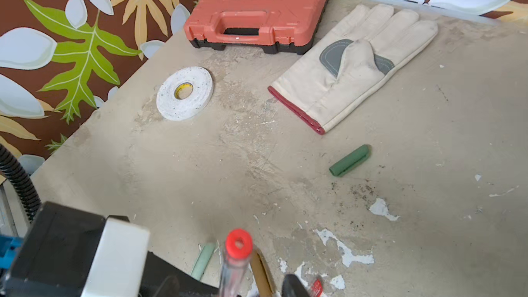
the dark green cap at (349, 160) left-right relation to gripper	Right
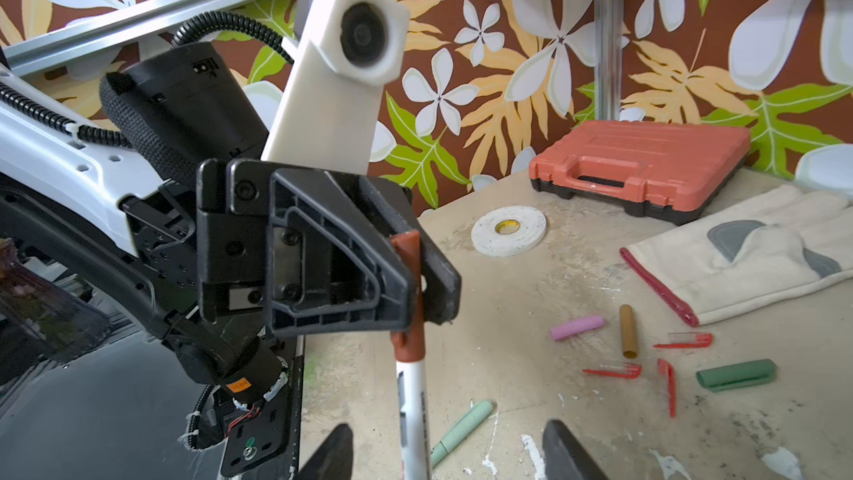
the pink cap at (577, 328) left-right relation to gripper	Right
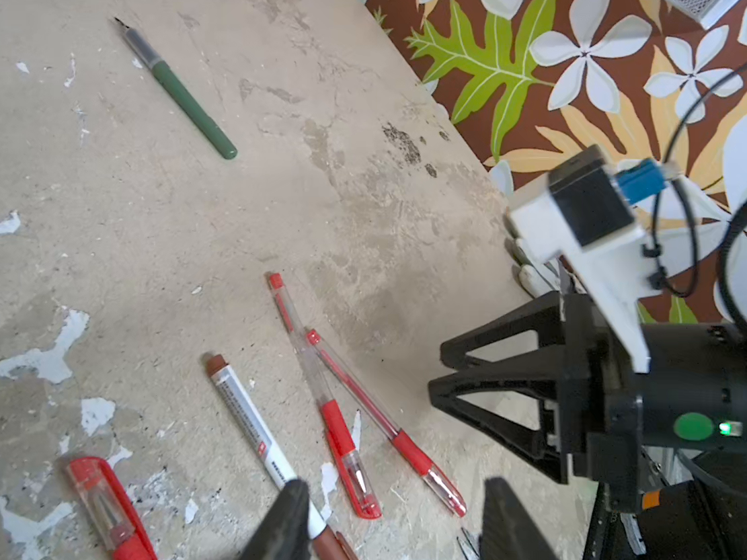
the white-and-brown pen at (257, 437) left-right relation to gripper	Left
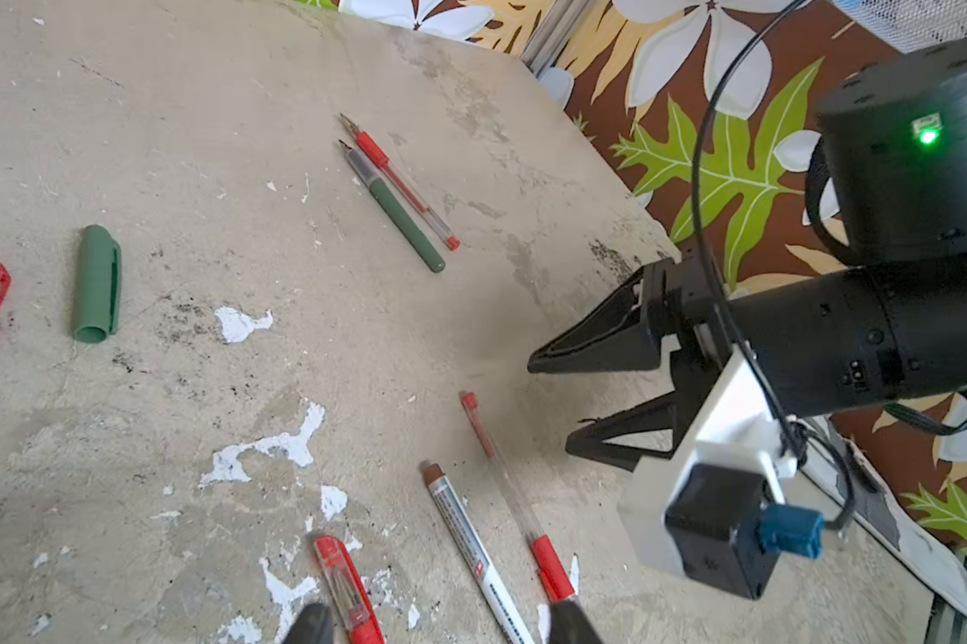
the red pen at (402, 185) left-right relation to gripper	Left
